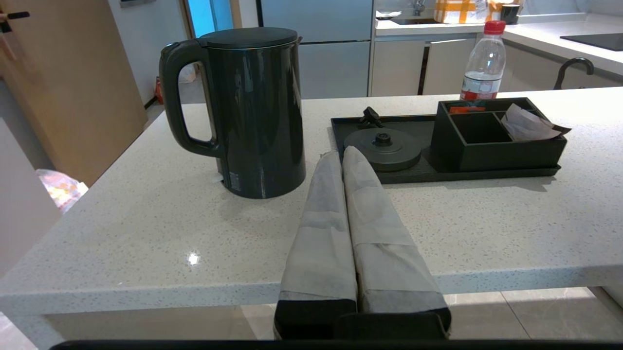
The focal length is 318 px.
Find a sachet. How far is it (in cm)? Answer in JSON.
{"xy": [528, 126], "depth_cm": 50.0}
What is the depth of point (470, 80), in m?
0.589
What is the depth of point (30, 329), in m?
0.391
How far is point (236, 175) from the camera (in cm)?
47.1
